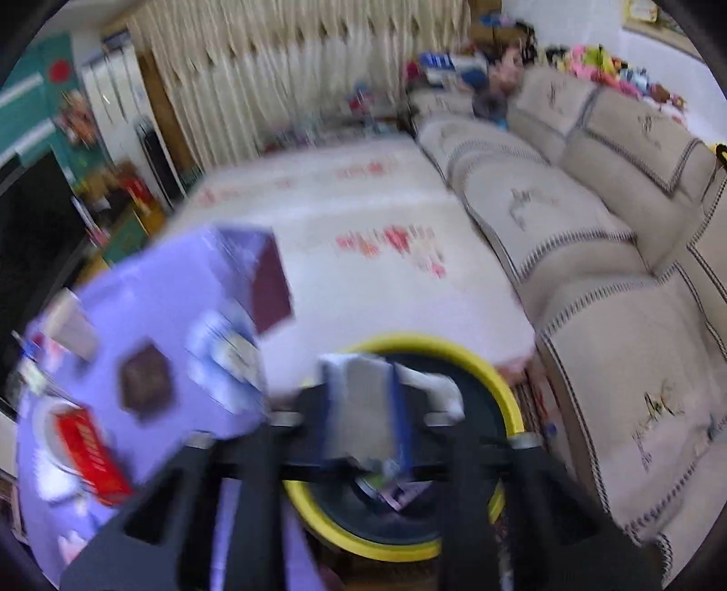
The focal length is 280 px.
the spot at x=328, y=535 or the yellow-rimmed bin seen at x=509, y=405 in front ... the spot at x=328, y=535
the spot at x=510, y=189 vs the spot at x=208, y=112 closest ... the spot at x=510, y=189
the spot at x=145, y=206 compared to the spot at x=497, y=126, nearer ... the spot at x=497, y=126
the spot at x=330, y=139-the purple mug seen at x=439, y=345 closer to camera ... purple mug not visible
